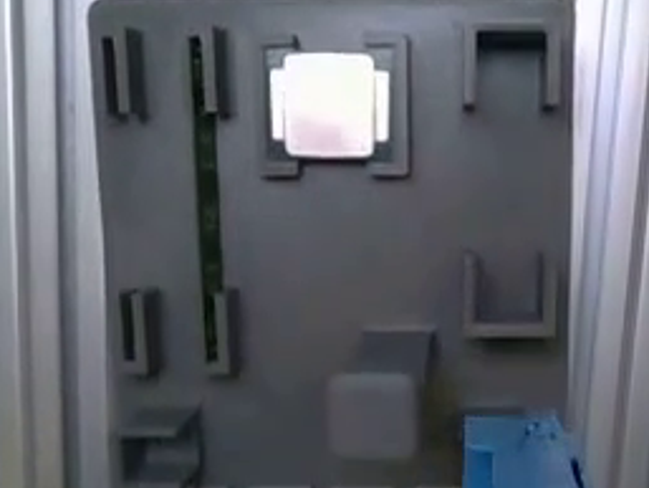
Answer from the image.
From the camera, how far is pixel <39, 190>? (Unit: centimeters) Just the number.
47.1
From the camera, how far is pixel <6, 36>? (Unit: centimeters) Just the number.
47.0
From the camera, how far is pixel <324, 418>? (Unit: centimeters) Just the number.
45.2
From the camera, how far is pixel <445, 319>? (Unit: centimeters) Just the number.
44.2
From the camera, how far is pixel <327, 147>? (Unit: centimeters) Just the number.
43.4
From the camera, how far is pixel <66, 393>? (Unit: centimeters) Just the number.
47.4
